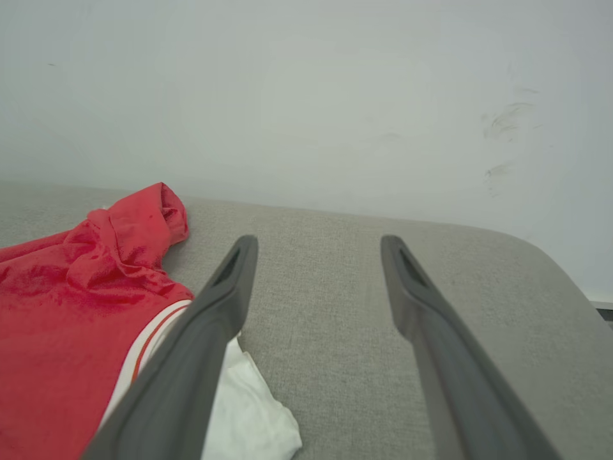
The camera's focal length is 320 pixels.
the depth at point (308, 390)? around 9.1 inches
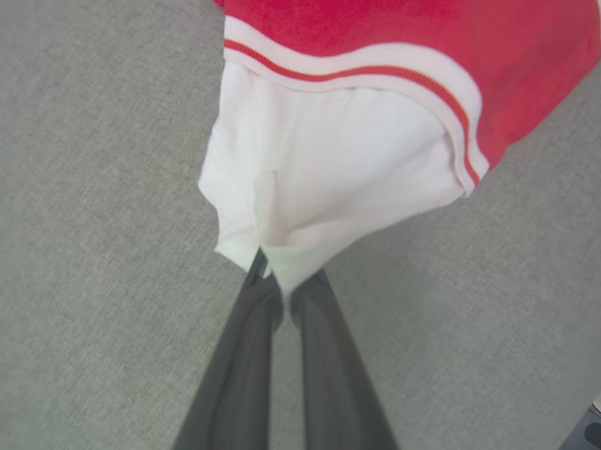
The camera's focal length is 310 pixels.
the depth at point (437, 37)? around 4.9 inches
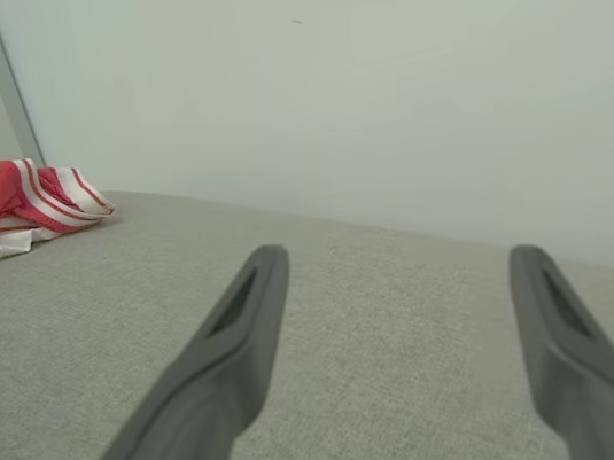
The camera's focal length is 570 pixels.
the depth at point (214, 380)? around 3.2 inches
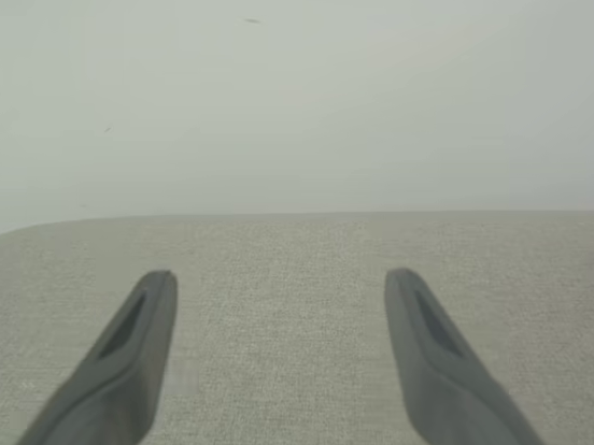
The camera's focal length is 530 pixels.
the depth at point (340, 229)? around 18.3 inches
